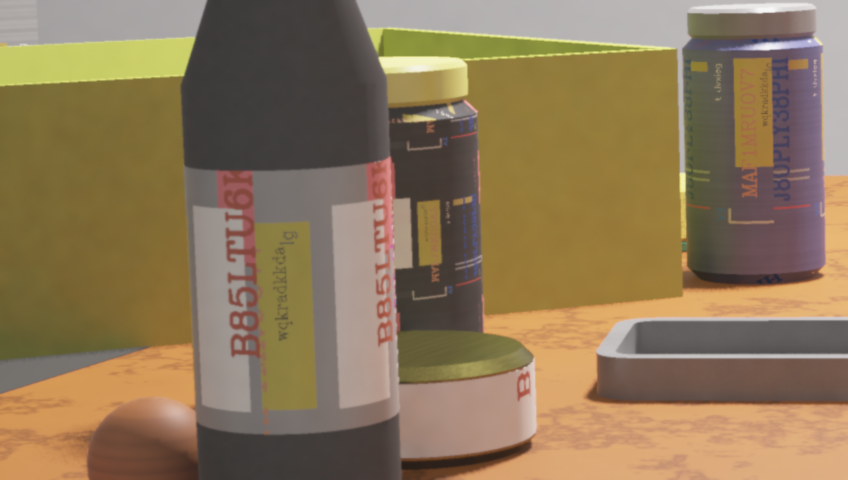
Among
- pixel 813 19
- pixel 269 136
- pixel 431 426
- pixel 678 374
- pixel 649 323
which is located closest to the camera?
pixel 269 136

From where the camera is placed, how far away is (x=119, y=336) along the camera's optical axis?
109.8cm

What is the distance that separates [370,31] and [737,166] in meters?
0.386

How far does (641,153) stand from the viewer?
1180mm

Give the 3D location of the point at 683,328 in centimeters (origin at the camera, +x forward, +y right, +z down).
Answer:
(102.4, 10.7, 3.7)

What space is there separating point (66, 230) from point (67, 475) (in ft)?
0.843

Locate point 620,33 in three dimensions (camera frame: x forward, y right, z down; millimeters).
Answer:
(3553, 282, -296)

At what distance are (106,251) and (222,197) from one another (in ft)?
1.320

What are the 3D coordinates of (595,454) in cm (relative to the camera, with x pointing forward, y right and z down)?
(84.9, 5.9, 7.4)

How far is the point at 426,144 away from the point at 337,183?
0.710 ft

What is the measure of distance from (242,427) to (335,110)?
0.094 metres

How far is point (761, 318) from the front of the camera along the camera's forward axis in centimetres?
102.2

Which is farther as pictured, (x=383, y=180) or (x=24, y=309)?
(x=24, y=309)

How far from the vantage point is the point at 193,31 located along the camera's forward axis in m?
4.007

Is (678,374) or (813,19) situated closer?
(678,374)

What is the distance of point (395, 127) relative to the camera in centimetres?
90.5

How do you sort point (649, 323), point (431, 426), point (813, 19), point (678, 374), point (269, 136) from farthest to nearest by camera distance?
1. point (813, 19)
2. point (649, 323)
3. point (678, 374)
4. point (431, 426)
5. point (269, 136)

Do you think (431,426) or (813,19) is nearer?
(431,426)

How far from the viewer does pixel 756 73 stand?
120.9 centimetres

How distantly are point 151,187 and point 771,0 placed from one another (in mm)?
2409

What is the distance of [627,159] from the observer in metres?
1.178

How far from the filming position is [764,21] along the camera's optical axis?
3.966 ft

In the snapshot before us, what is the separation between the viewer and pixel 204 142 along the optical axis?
0.701 metres
